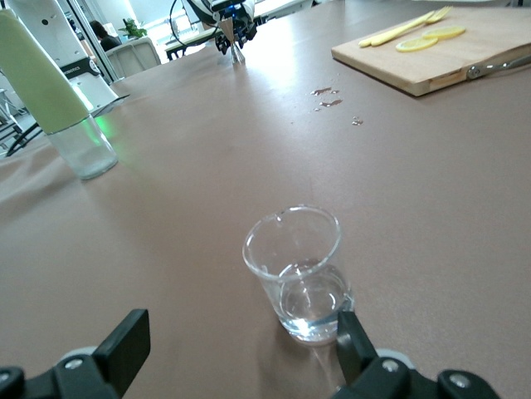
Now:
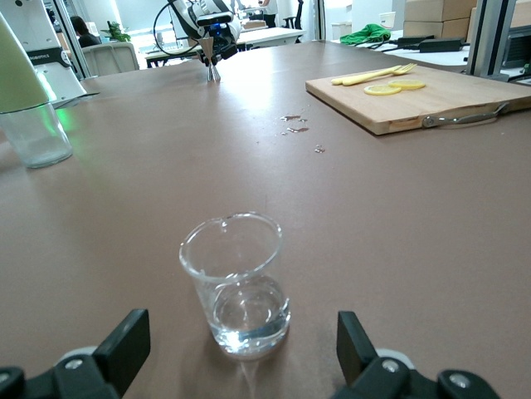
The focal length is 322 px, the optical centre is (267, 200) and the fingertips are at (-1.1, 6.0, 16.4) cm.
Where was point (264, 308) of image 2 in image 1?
[327, 294]
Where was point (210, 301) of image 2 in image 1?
[275, 294]
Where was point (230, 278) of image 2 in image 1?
[293, 274]
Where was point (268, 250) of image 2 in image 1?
[326, 241]
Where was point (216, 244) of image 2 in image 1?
[273, 240]
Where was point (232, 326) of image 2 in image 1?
[299, 314]
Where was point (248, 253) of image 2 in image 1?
[306, 244]
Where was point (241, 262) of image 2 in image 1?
[300, 252]
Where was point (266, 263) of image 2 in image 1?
[329, 257]
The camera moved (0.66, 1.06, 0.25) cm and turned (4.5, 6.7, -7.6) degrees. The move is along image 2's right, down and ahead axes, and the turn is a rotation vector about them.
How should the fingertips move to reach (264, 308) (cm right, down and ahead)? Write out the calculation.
In image 1: (327, 294)
Lens distortion: small
Without the rotation = (327, 294) rotated by (-4.5, -6.7, 7.6) degrees = (275, 326)
Shift in y = 326 - 308 = 18 px
Pixels from centre = 326 - 200 = 126 px
Depth = (focal length · move down - pixels from centre · move ahead) / shift = (322 · 1.06 - 126 · 0.25) / 18 = (341.32 - 31.5) / 18 = 309.82 / 18 = 17.2 cm
Right of the camera = (x - centre x) · depth / focal length = (264 - 267) · 17.2 / 322 = -0.2 cm
Down from the camera = (y - centre y) · depth / focal length = (308 - 200) · 17.2 / 322 = 5.8 cm
Offset = (right, down, depth) - fingertips = (-0.2, 5.8, 17.2) - (-1.1, 6.0, 16.4) = (0.9, -0.2, 0.8) cm
Is that point where the fingertips would close? maybe
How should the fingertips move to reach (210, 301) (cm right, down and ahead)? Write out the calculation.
In image 1: (275, 294)
Lens distortion: small
Without the rotation = (275, 294) rotated by (-4.5, -6.7, 7.6) degrees = (222, 320)
Shift in y = 320 - 301 = 19 px
Pixels from centre = 320 - 200 = 120 px
Depth = (focal length · move down - pixels from centre · move ahead) / shift = (322 · 1.06 - 120 · 0.25) / 19 = (341.32 - 30) / 19 = 311.32 / 19 = 16.4 cm
Right of the camera = (x - centre x) · depth / focal length = (210 - 267) · 16.4 / 322 = -2.9 cm
Down from the camera = (y - centre y) · depth / focal length = (301 - 200) · 16.4 / 322 = 5.1 cm
Offset = (right, down, depth) - fingertips = (-2.9, 5.1, 16.4) - (-1.1, 6.0, 16.4) = (-1.8, -0.9, 0.0) cm
Is that point where the fingertips would close? yes
